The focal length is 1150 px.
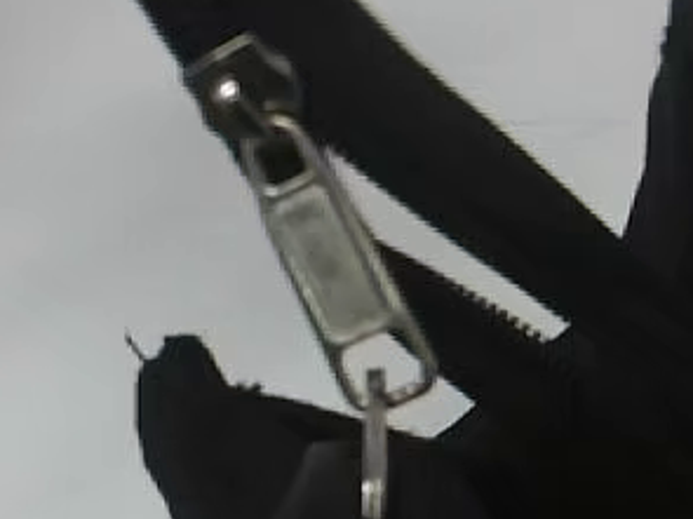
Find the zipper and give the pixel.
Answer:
(318, 261)

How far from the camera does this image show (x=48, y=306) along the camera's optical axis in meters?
0.376

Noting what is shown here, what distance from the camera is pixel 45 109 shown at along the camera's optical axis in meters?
0.407

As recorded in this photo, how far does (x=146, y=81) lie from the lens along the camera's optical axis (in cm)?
40.2

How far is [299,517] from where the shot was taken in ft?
0.327

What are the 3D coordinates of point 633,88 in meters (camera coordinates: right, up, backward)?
(0.089, 0.053, -0.355)

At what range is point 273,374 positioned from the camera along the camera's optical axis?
349 millimetres

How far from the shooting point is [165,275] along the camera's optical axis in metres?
0.371

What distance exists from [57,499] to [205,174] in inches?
4.44

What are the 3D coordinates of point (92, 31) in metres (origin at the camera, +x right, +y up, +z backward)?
(-0.089, 0.080, -0.415)

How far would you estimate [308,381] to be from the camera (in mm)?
345

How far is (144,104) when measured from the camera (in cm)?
39.8

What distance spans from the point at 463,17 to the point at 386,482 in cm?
29.2
